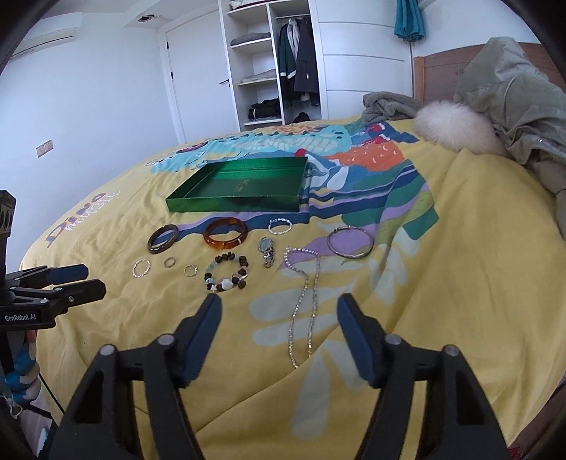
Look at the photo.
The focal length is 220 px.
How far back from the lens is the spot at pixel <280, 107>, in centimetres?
156.5
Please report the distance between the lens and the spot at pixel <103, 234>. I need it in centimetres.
43.0
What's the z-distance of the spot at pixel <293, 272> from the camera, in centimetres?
27.3
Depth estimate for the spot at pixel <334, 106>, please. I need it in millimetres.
1399
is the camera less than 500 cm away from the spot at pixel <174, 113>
Yes.
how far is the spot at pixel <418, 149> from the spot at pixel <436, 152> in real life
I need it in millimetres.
57
